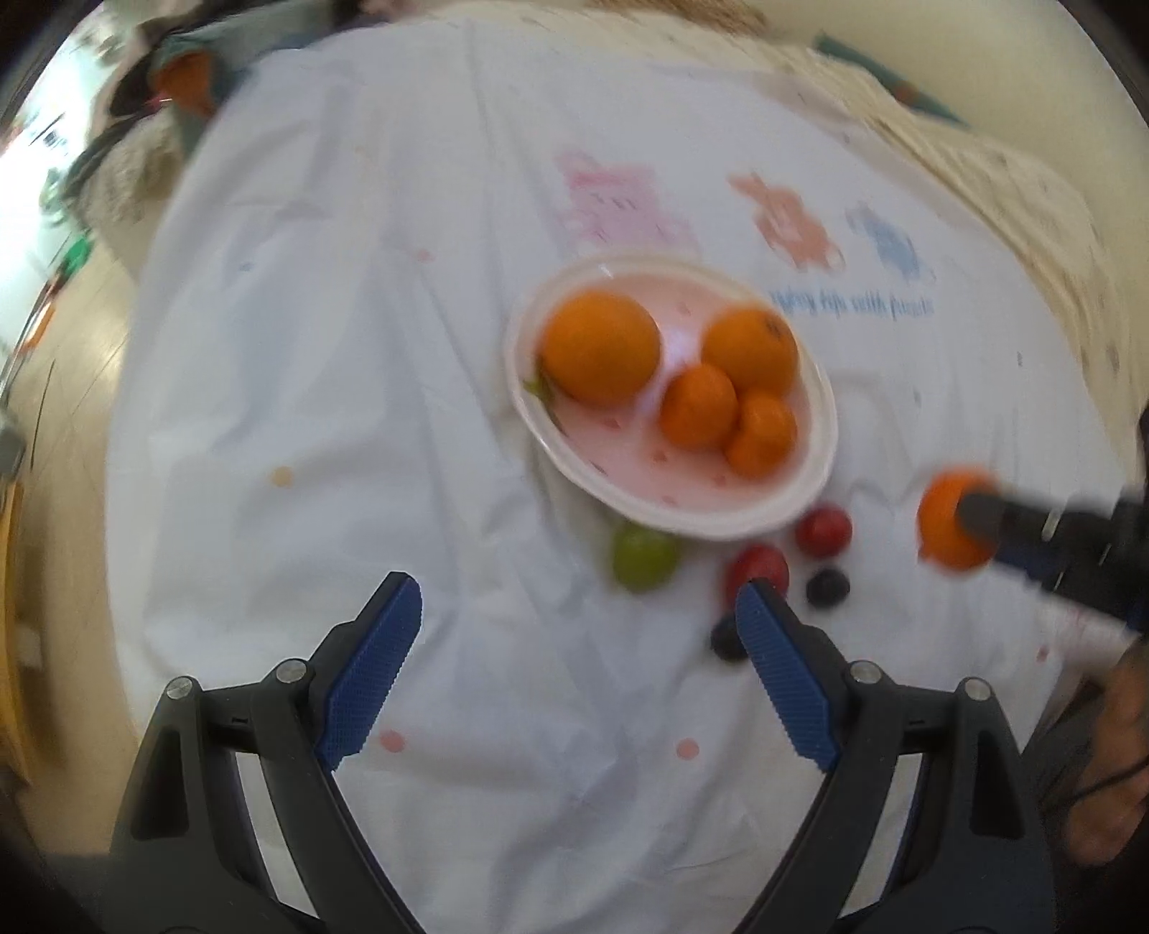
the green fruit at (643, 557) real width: 3 cm
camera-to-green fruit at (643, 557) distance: 19 cm
